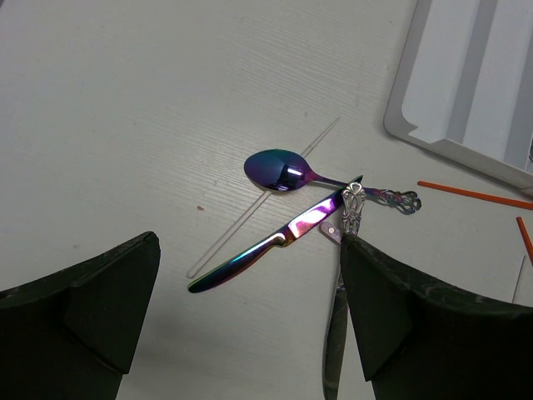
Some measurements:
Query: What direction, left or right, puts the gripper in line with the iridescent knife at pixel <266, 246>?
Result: right
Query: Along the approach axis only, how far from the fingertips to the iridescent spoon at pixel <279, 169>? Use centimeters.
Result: 15.6 cm
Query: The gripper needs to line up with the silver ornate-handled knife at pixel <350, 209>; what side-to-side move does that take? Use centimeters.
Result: right 10.1 cm
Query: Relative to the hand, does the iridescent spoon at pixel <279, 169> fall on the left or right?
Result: right
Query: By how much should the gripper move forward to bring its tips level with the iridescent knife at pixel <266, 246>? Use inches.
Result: 3.8 in
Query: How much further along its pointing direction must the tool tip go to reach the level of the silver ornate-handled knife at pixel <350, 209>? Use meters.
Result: 0.137 m
